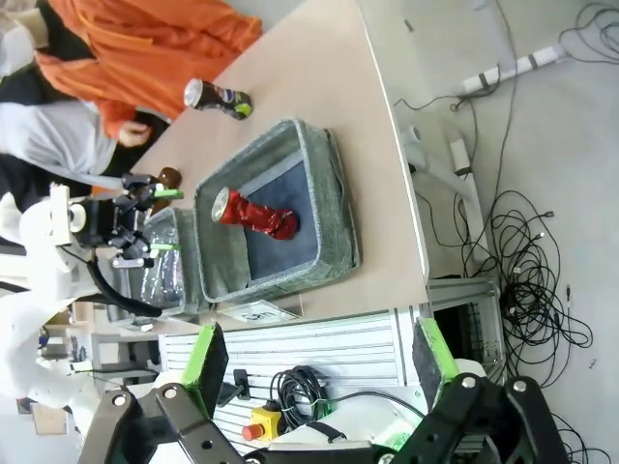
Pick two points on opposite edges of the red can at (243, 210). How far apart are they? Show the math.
Physical span ~ 13.8 cm
Edge pixels: (213, 202), (298, 226)
Apparent span = sqrt((298 - 213)**2 + (226 - 202)**2) = 88 px
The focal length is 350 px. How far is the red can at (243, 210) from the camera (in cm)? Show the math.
Depth = focal length * physical span / apparent span = 350 * 13.8 / 88 = 54.9 cm
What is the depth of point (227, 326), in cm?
68.0
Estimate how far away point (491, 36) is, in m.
1.022
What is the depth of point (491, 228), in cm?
124.1
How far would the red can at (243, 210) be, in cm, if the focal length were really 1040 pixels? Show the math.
Depth = focal length * physical span / apparent span = 1040 * 13.8 / 88 = 163.1 cm
